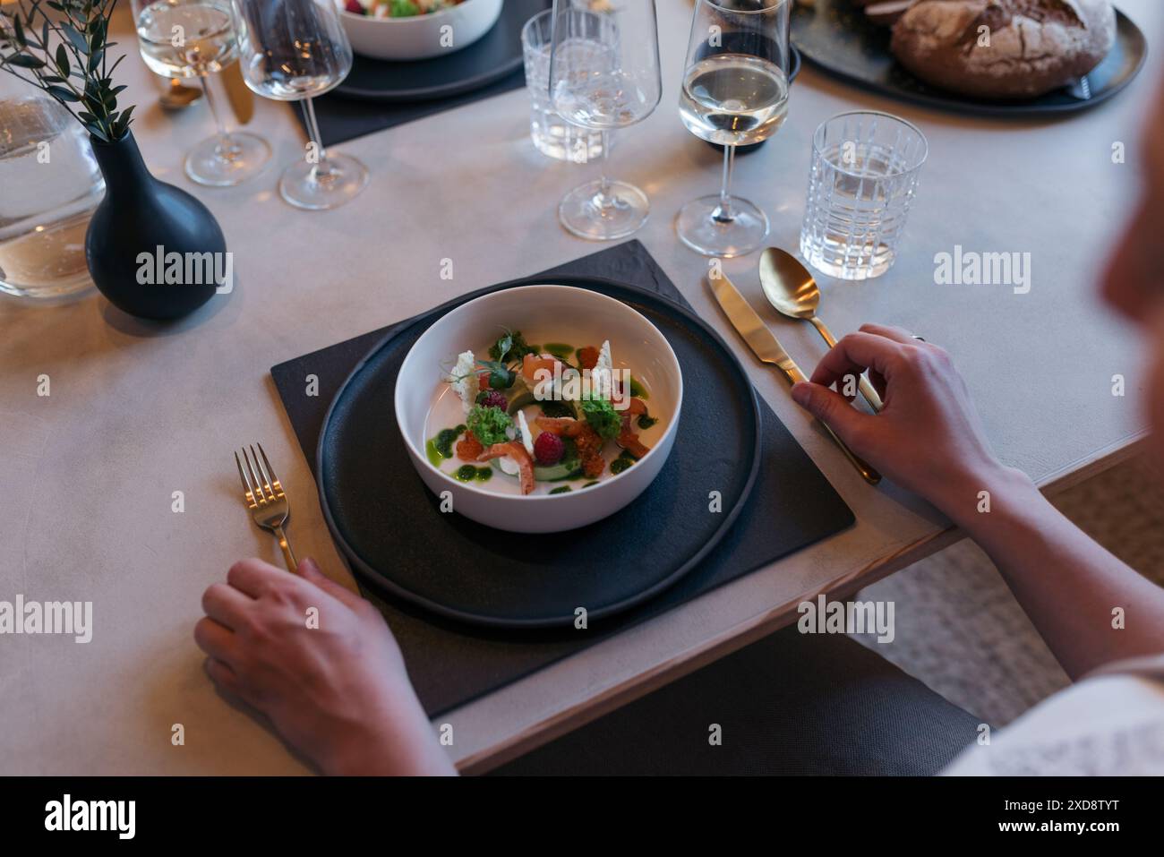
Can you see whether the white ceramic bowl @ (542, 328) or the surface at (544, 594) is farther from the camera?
The white ceramic bowl @ (542, 328)
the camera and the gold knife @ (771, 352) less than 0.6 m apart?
No
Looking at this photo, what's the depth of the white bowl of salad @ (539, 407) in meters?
0.880 m
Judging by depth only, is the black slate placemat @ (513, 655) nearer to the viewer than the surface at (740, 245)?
Yes
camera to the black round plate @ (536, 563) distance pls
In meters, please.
0.816 m
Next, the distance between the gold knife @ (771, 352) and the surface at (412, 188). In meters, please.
0.335 m
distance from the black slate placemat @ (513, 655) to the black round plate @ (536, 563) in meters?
0.060 m
